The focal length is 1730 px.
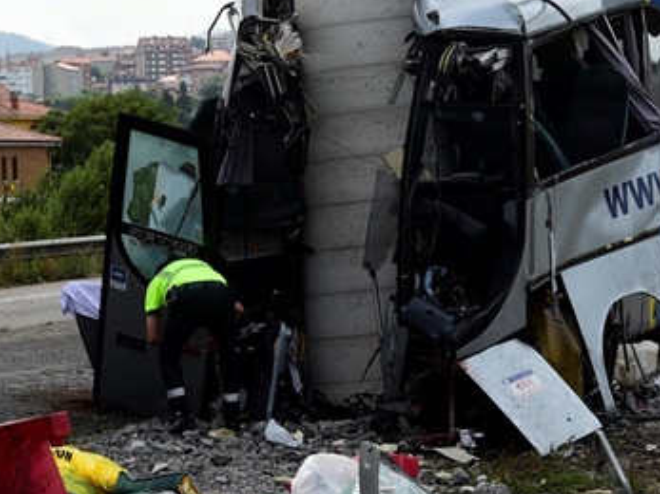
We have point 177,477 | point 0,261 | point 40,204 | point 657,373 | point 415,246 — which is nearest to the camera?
point 177,477

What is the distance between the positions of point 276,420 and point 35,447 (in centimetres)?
456

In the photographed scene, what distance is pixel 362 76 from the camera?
11.9 meters

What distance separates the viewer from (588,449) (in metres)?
10.4

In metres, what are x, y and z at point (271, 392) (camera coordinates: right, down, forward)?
(-0.39, 0.96, 11.45)

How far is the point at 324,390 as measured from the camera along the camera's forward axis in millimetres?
12027

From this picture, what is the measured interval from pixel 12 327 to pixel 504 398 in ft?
31.2

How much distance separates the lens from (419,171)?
10690 millimetres

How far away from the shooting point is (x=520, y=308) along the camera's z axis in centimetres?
1071

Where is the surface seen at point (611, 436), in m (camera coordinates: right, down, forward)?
(1.79, 1.20, 10.94)

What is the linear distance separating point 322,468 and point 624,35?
19.2 feet

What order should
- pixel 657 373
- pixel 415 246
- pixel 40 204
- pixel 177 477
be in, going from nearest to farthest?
pixel 177 477 < pixel 415 246 < pixel 657 373 < pixel 40 204

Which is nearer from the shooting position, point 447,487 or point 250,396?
point 447,487

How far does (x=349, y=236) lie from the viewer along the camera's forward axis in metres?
11.9

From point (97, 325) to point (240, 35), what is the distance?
7.58ft

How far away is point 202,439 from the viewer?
1075 centimetres

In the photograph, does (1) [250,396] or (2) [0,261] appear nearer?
(1) [250,396]

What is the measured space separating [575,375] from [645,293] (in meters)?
0.88

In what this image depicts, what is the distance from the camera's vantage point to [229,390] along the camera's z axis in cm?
1134

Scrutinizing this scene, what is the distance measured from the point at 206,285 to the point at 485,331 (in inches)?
73.7

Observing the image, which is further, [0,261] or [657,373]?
[0,261]

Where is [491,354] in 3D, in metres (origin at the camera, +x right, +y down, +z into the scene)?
(0.96, 0.64, 10.28)

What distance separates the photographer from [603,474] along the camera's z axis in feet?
31.8
